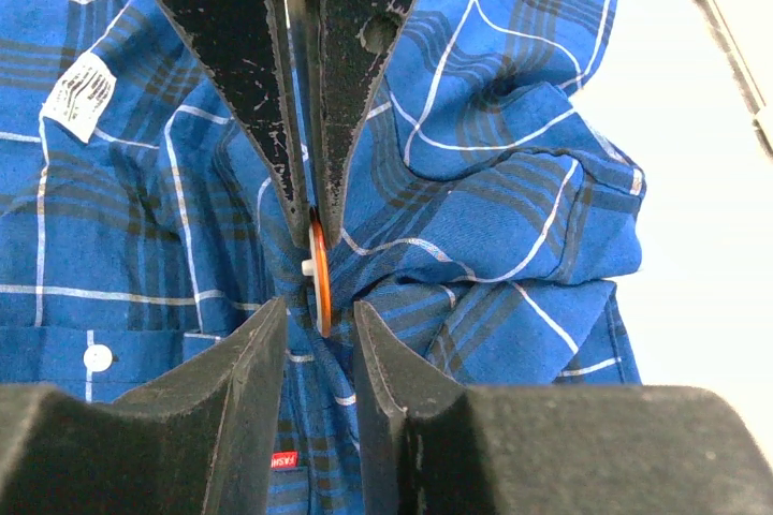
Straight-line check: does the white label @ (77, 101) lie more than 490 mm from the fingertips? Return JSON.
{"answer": false}
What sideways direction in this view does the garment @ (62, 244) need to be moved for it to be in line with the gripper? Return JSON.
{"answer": "right"}
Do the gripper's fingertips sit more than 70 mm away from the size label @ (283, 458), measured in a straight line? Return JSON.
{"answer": true}
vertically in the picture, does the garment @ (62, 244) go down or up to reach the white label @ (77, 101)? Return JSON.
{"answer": "up"}
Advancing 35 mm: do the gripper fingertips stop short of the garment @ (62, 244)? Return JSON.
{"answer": true}
